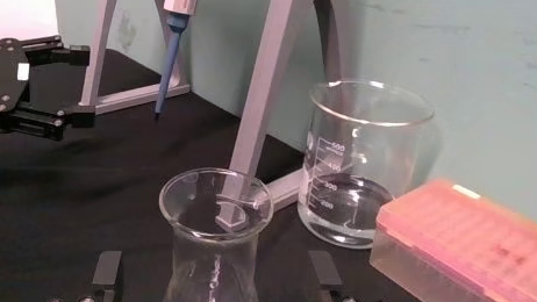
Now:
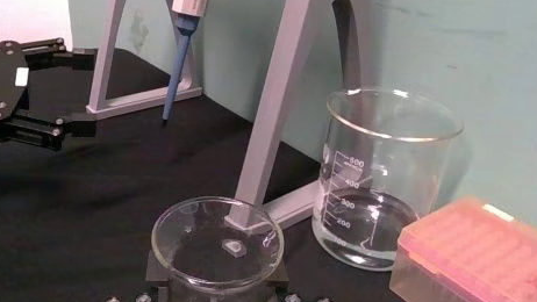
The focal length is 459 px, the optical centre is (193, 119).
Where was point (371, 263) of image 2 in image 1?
[353, 241]
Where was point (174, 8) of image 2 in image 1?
[166, 7]
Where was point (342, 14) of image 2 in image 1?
[322, 12]
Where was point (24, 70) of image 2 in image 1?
[25, 65]
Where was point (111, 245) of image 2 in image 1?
[109, 231]
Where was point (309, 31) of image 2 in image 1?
[293, 27]
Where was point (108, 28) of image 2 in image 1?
[100, 27]
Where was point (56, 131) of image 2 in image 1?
[58, 122]
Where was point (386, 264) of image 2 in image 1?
[366, 242]
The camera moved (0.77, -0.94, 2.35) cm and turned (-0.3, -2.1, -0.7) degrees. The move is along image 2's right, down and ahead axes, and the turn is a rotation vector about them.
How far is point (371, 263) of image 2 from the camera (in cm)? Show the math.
In image 1: (353, 241)
Lens distortion: small
Without the rotation = (353, 241) rotated by (0.3, 2.1, 0.7) degrees = (370, 242)
Disparity in y = 242 - 263 = -21 px
Pixels from centre = 242 - 119 = 123 px
Depth = (focal length * move down - pixels from centre * move ahead) / disparity = (459 * (-0.94) - 123 * 2.35) / (-21) = (-431.46 - 289.05) / (-21) = -720.51 / (-21) = 34.3 cm
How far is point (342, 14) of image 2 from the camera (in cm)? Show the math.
In image 1: (322, 12)
Lens distortion: small
Without the rotation = (322, 12) rotated by (0.3, 2.1, 0.7) degrees = (342, 10)
Disparity in y = 10 - 14 = -4 px, too small to triangulate
Depth ~ 35.0 cm
